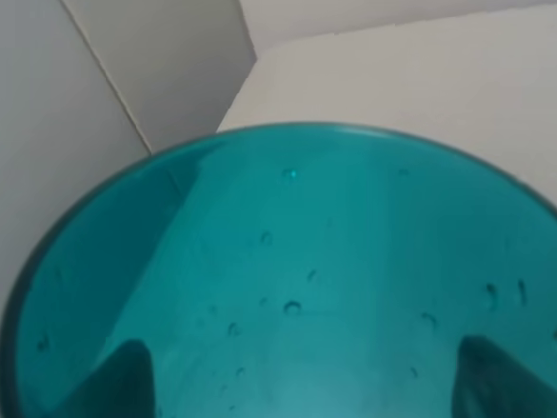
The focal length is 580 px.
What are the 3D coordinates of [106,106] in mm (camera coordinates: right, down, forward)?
(-146, -87, 492)

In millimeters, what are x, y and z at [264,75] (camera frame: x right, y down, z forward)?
(-14, -132, 576)

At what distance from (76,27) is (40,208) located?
142 mm

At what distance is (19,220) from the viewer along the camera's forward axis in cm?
43.5

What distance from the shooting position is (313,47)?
0.591m

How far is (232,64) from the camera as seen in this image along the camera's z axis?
646 mm

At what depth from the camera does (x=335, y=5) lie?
1.922 ft

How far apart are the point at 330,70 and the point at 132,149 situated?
19.8 cm

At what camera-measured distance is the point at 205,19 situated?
59.0 cm

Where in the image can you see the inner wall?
(293, 301)

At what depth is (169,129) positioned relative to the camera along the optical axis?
571mm

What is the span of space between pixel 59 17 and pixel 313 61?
0.786ft

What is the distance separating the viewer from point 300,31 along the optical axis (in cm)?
62.2

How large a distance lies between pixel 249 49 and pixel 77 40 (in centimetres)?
25.6

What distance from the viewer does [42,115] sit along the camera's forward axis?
43.6cm
